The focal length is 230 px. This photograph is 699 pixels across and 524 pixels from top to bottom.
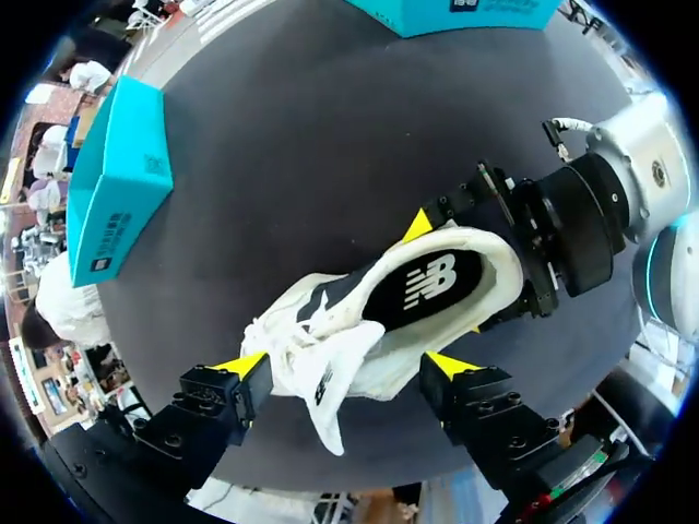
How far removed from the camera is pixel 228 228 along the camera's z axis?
267 millimetres

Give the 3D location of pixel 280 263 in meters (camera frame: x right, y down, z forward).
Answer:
(-0.077, -0.004, 0.258)

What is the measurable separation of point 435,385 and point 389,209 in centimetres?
18.1

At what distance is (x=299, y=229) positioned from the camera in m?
0.248

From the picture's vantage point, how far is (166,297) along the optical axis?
310 millimetres

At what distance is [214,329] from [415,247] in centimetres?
29.8

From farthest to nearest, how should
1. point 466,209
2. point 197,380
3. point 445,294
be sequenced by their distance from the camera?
point 445,294 > point 466,209 > point 197,380

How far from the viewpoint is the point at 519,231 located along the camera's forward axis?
0.443 ft

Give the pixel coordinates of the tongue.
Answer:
(328, 393)

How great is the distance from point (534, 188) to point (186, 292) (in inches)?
17.17

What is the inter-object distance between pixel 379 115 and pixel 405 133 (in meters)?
0.038

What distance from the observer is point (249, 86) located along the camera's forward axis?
0.240 meters

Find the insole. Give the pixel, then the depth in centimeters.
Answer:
(431,278), 19.2 centimeters

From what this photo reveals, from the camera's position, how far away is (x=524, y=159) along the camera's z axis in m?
0.189

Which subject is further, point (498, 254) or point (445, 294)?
point (445, 294)

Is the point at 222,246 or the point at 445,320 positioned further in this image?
the point at 222,246

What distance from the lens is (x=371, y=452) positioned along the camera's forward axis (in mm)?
269

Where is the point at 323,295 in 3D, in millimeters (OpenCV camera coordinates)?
(-19, 23, 187)

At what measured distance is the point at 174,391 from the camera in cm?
35.1
